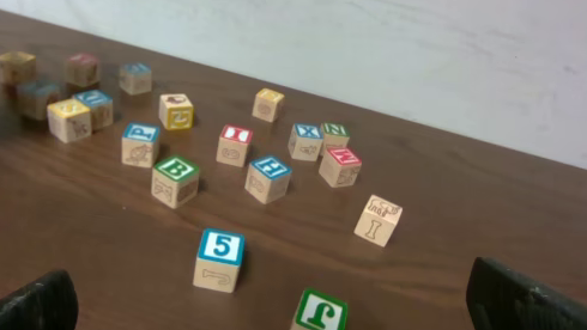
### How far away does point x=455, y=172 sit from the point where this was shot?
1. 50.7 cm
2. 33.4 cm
1.

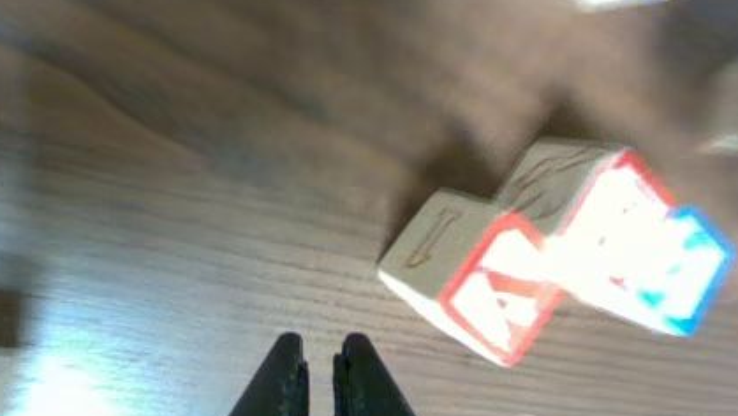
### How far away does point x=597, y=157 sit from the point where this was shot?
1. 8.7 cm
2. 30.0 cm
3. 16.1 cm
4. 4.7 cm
3.

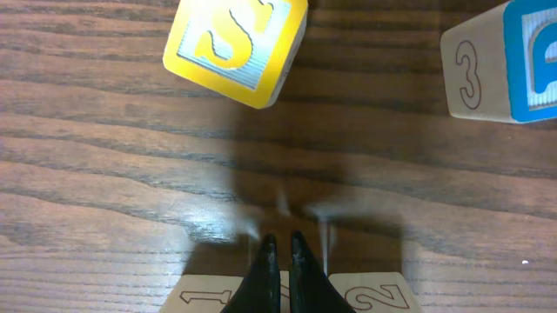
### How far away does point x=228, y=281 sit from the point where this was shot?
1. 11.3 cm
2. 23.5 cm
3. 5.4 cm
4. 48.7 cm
1.

